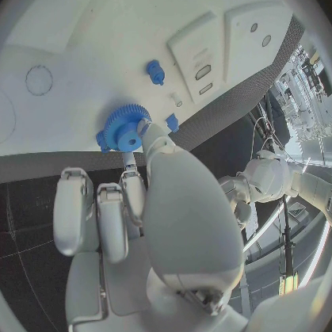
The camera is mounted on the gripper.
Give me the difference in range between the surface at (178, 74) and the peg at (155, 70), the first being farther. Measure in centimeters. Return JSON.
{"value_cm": 2.8}
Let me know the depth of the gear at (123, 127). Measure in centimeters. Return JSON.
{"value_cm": 10.7}
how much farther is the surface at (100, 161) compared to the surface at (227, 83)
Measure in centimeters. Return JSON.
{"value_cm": 4.7}
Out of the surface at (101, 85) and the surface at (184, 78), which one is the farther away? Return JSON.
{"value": "surface at (184, 78)"}
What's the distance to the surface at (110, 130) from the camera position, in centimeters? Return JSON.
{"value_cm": 10.2}
